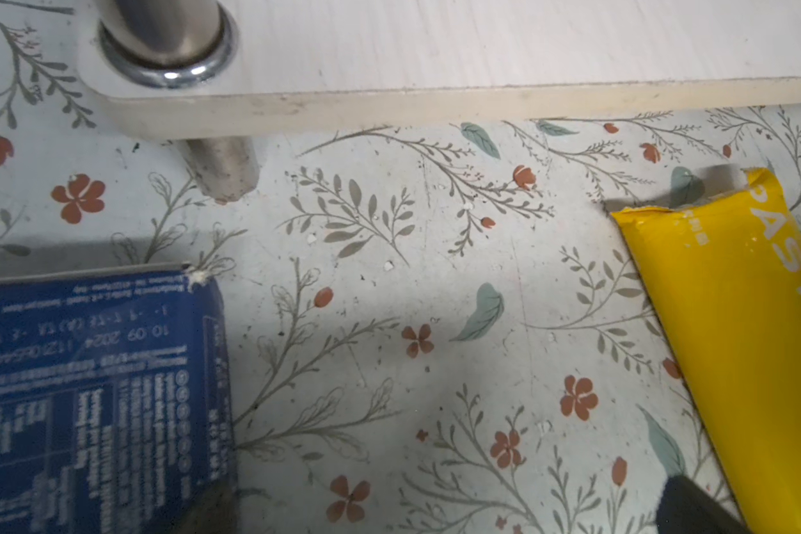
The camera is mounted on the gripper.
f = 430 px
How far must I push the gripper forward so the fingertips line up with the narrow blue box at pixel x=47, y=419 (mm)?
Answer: 12 mm.
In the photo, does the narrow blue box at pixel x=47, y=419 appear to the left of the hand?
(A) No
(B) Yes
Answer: B
